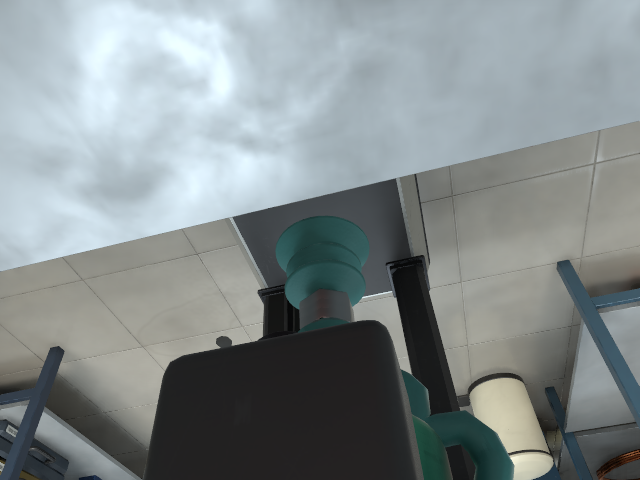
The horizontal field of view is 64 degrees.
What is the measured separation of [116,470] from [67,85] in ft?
7.571

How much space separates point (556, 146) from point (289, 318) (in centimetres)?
86.3

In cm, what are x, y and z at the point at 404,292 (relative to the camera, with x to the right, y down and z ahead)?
(20.7, 12.9, 125.2)

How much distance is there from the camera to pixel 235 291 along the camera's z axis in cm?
175.2

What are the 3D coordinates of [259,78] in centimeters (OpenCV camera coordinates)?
(-3.4, -9.1, 28.6)

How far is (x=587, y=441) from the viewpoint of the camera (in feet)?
7.297

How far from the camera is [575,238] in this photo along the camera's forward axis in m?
1.654

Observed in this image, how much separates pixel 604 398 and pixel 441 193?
1145 millimetres

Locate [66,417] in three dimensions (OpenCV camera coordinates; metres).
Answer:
(-1.139, 0.797, 2.293)

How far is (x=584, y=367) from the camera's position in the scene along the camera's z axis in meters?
1.792

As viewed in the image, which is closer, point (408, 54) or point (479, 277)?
point (408, 54)

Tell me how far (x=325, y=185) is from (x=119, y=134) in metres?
0.132

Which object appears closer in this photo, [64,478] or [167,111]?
[167,111]

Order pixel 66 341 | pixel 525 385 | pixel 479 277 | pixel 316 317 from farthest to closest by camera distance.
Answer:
1. pixel 525 385
2. pixel 66 341
3. pixel 479 277
4. pixel 316 317

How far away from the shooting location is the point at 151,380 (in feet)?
6.940

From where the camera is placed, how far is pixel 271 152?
1.052ft

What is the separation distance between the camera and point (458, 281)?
1774 millimetres

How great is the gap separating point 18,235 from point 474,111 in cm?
31.8

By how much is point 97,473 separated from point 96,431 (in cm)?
24.1

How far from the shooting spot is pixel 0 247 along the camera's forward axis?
1.199ft

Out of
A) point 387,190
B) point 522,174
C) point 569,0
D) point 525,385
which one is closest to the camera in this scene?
point 569,0

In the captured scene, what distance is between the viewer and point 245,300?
5.860ft

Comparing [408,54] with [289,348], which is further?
[408,54]
